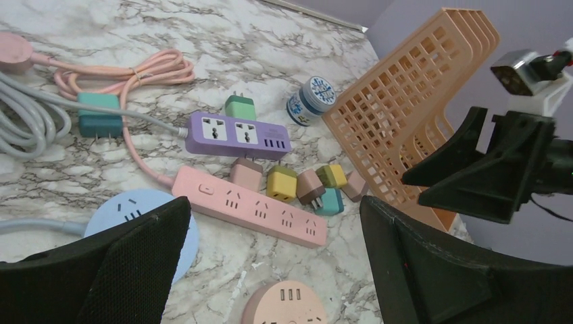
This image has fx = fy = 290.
<question>Which side border of the image, left or right, has more space between it and the blue round socket hub at x=132, y=202?
1) right
2) left</question>
<answer>1</answer>
<question>Looking from the camera, where would a wedge on the blue round socket hub at x=132, y=202 stop it from drifting sideways into the plug at x=245, y=169, right or left?
1) right
2) left</question>
<answer>1</answer>
<question>Plotting raw top-origin pixel (x, y) centers on a standard y-up chart, which point sits nearer the chart's bottom, the purple power strip at x=223, y=136 or the pink power strip at x=219, y=199?
1) the pink power strip
2) the purple power strip</question>
<answer>2</answer>
